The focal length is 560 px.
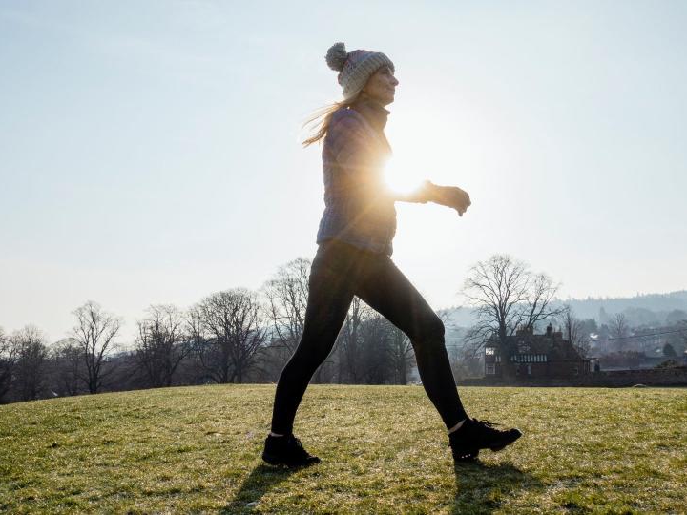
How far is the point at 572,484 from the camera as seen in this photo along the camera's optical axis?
301 cm

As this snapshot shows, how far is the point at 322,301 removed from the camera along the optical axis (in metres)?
3.71

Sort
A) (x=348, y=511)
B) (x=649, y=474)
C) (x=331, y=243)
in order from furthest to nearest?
(x=331, y=243) → (x=649, y=474) → (x=348, y=511)

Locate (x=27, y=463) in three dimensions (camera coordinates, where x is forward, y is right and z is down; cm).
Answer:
(432, -253, 165)

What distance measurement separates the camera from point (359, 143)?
3.76 m

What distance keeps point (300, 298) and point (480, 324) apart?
20077 millimetres

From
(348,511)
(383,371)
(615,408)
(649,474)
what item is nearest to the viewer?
(348,511)

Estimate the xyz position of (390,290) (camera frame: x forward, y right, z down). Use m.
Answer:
(3.84, 0.32, 0.22)

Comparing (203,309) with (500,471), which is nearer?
(500,471)

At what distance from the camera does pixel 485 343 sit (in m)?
60.5

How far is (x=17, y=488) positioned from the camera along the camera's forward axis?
11.5 ft

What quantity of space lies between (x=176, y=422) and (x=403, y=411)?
2780 millimetres

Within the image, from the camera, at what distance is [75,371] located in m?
62.8

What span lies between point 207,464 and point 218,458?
0.24 metres

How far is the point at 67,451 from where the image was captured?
4.80 metres

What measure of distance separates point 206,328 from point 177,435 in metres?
60.5

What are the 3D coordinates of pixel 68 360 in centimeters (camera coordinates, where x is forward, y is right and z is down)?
(7048, -3576, 1334)

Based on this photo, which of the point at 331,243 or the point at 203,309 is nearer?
the point at 331,243

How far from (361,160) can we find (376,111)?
0.56 m

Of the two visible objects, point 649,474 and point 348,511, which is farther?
point 649,474

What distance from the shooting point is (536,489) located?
290cm

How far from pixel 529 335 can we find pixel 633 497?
65034mm

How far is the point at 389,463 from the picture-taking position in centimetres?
364
